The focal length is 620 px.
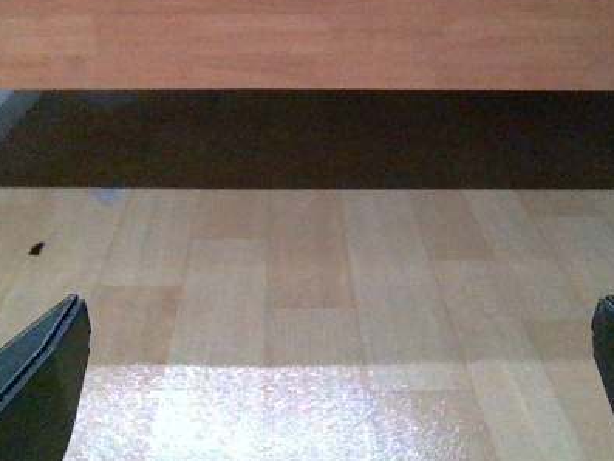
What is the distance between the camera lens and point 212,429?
721 mm

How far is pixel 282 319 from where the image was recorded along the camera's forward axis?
34.57 inches

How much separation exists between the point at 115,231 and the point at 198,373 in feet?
1.132

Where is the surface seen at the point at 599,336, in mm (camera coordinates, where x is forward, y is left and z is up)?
(104, -48, -17)

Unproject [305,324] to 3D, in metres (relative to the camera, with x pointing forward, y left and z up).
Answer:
(0.874, 0.003, -0.129)

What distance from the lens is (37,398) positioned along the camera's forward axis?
0.085m

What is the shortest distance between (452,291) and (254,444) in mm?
384

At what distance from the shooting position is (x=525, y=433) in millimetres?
720

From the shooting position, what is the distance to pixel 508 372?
31.61 inches

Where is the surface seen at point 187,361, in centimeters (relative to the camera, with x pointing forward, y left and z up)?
(81.2, 15.5, -16.9)

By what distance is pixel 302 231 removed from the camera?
1.038m

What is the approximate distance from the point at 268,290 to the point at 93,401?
0.955 feet

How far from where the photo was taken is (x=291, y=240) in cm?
101.9

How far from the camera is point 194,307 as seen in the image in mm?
893

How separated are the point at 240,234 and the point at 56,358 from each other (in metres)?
0.941

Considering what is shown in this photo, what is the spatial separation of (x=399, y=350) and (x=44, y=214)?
2.121ft

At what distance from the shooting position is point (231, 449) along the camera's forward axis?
0.700 metres

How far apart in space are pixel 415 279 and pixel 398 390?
0.716 feet
